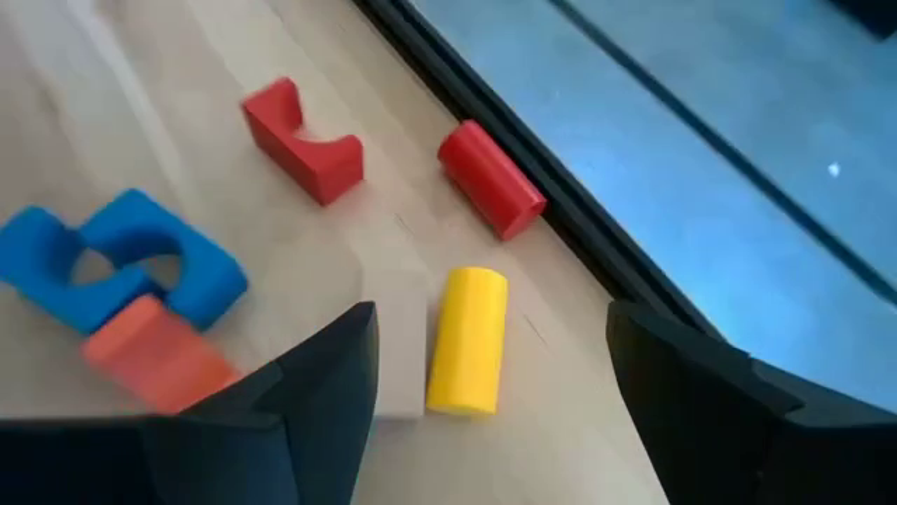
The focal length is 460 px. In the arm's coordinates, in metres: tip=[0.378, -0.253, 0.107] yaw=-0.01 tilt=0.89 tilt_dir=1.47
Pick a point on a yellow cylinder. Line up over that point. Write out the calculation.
Yellow cylinder: pixel (467, 341)
Going straight down, the gripper lands at: (452, 405)
Offset right in the picture ≈ 0.006 m
Offset up in the picture ≈ 0.025 m
Picture right, in the arm's axes = (cos(yaw), sin(yaw)) = (cos(-0.01), sin(-0.01)) = (1.000, -0.010)
Picture up, in the arm's axes = (-sin(yaw), cos(yaw)) = (0.010, 1.000)
Move = offset right × picture right + offset up × picture up = 0.006 × (1.000, -0.010) + 0.025 × (0.010, 1.000) = (0.006, 0.025) m
Target = tip + move = (0.378, -0.253) + (0.006, 0.025) = (0.384, -0.228) m
Distance to move = √(0.006² + 0.025²) = 0.026 m
Lined up before moving (within 0.02 m)? 0.026 ≥ 0.02, so no
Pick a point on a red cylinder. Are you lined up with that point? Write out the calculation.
Red cylinder: pixel (489, 178)
Going straight down, the gripper lands at: (452, 405)
Offset right in the picture ≈ 0.018 m
Offset up in the picture ≈ 0.112 m
Picture right, in the arm's axes = (cos(yaw), sin(yaw)) = (cos(-0.01), sin(-0.01)) = (1.000, -0.010)
Picture up, in the arm's axes = (-sin(yaw), cos(yaw)) = (0.010, 1.000)
Move = offset right × picture right + offset up × picture up = 0.018 × (1.000, -0.010) + 0.112 × (0.010, 1.000) = (0.019, 0.112) m
Target = tip + move = (0.378, -0.253) + (0.019, 0.112) = (0.397, -0.141) m
Distance to move = √(0.019² + 0.112²) = 0.114 m
Lined up (within 0.02 m)? 0.114 ≥ 0.02, so no
